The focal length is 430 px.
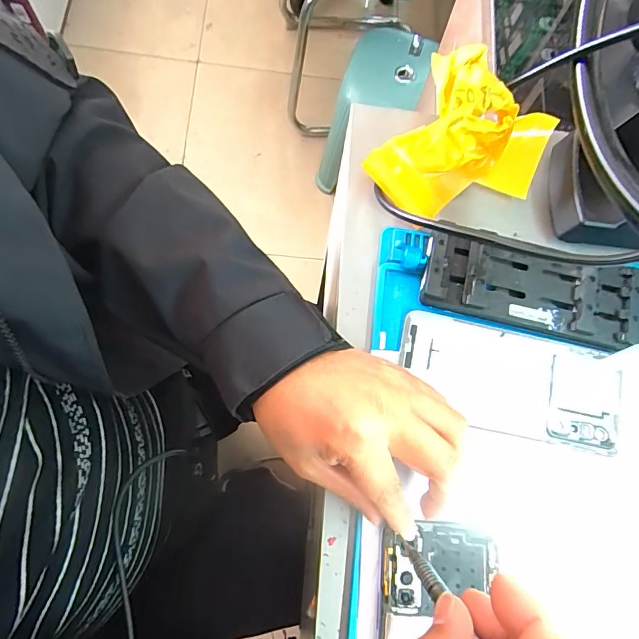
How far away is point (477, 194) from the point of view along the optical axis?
0.33 metres

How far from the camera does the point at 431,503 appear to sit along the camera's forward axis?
0.764ft

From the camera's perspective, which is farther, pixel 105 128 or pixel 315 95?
pixel 315 95

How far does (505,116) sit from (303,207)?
961 mm

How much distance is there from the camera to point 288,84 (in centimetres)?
125.5

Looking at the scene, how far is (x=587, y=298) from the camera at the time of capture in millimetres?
292

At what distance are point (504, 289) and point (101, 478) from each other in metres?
0.32

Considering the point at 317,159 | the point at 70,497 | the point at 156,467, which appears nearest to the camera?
the point at 70,497

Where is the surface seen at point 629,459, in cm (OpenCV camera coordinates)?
(20.8, 9.4, 27.1)

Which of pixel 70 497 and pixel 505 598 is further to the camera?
pixel 70 497

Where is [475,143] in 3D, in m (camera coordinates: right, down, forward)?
(0.111, -0.123, 0.312)

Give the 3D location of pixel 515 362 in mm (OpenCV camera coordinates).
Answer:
(138, 31, 294)

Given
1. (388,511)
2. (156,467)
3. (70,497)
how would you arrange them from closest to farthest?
(388,511)
(70,497)
(156,467)

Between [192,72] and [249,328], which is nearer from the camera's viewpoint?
[249,328]

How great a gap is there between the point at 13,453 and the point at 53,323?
0.331 feet

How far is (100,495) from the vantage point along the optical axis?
0.979 feet

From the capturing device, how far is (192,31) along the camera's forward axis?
1332 mm

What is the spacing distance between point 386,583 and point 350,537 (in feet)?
0.11

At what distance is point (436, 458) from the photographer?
0.22 metres

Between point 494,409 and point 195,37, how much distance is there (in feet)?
4.68

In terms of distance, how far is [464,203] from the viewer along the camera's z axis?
0.34m

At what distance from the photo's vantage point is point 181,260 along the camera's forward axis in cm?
26.0

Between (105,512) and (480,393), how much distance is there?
0.28m
